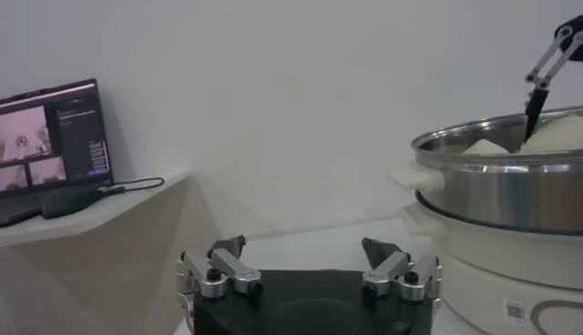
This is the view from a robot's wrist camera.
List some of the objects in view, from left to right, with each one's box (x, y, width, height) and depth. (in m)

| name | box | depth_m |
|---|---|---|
| white wall shelf | [0, 171, 189, 76] | 0.434 |
| black laptop | [0, 79, 113, 148] | 0.723 |
| white steamed bun | [463, 139, 46, 16] | 0.431 |

